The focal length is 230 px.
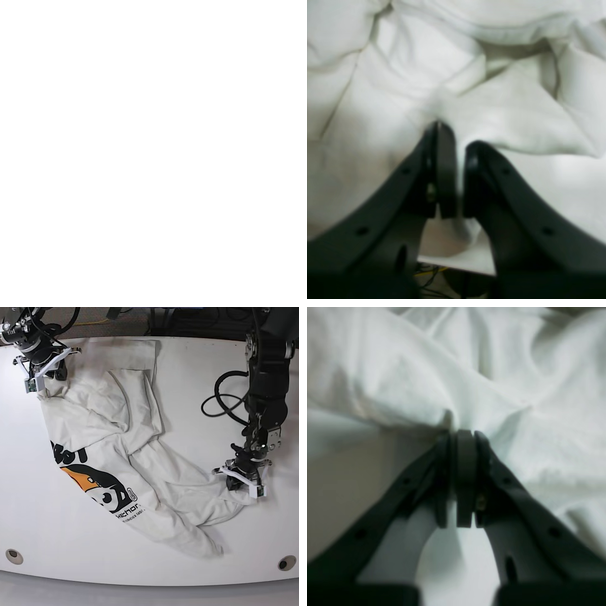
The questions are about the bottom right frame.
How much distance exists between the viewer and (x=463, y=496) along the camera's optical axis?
96 millimetres

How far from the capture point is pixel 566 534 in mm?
62

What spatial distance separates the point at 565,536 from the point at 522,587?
2.8cm

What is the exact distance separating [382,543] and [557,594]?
4.3 cm

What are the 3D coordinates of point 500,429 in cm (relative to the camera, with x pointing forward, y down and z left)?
(13.4, -1.6, -2.6)

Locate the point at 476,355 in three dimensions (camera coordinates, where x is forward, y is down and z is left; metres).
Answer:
(0.141, -0.063, -0.013)

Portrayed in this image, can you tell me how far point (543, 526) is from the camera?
64 millimetres

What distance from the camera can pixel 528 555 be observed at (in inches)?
2.52

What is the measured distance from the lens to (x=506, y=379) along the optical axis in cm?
13.9

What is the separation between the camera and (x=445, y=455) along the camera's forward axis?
0.10m

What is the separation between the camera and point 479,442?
106mm

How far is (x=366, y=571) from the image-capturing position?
0.176ft

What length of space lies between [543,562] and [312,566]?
0.06 m

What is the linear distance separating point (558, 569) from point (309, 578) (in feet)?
0.18

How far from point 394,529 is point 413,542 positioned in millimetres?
19

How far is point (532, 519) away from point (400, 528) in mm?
41

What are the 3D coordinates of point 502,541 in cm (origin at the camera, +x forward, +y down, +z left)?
(8.2, 3.1, -1.7)

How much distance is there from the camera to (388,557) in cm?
6.5
